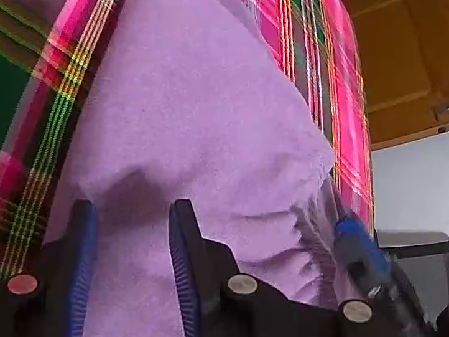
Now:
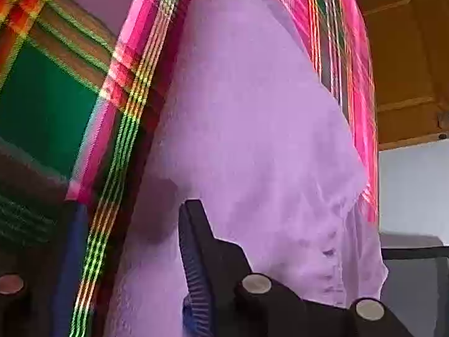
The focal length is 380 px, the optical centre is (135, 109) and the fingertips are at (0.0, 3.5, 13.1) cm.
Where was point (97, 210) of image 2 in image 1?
[29, 180]
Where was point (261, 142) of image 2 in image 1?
[198, 119]
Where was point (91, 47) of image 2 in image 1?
[26, 33]
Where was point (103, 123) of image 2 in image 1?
[35, 100]
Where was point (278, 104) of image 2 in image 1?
[222, 80]
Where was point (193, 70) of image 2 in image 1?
[116, 49]
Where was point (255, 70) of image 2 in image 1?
[185, 48]
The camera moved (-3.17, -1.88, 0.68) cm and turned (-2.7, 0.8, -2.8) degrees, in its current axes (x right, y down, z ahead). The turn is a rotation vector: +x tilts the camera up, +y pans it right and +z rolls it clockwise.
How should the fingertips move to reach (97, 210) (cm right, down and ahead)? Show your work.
Same point in image 1: (29, 180)
Lens distortion: small
With the camera's turn undone = (29, 180) rotated by (2.7, -0.8, 2.8) degrees = (21, 157)
Parallax in x = 21 - 97 = -76 px
Pixels from centre = 21 - 135 = -114 px
Depth = (focal length · move right - pixels from centre · move ahead) / parallax = (380 · (-3.17) - (-114) · 0.68) / (-76) = (-1204.6 - (-77.52)) / (-76) = -1127.08 / (-76) = 14.8 cm
Right of the camera = (x - centre x) · depth / focal length = (97 - 135) · 14.8 / 380 = -1.5 cm
Down from the camera = (y - centre y) · depth / focal length = (210 - 109) · 14.8 / 380 = 3.9 cm
Offset = (right, down, depth) - fingertips = (-1.5, 3.9, 14.8) - (0.0, 3.5, 13.1) = (-1.5, 0.4, 1.7) cm
Would closing now pinch that exact spot? maybe
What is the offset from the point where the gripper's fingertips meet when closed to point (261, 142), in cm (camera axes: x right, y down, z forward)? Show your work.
Same point in image 1: (198, 119)
Lens distortion: small
With the camera's turn undone = (198, 119) rotated by (2.7, -0.8, 2.8) degrees = (192, 104)
Parallax in x = 192 - 261 = -69 px
Pixels from centre = 192 - 135 = 57 px
Depth = (focal length · move right - pixels from centre · move ahead) / parallax = (380 · (-3.17) - 57 · 0.68) / (-69) = (-1204.6 - 38.76) / (-69) = -1243.36 / (-69) = 18.0 cm
Right of the camera ≈ 6.2 cm
Down from the camera ≈ 1.6 cm
Offset = (right, down, depth) - fingertips = (6.2, 1.6, 18.0) - (0.0, 3.5, 13.1) = (6.2, -1.9, 4.9) cm
Would closing now pinch that exact spot? no
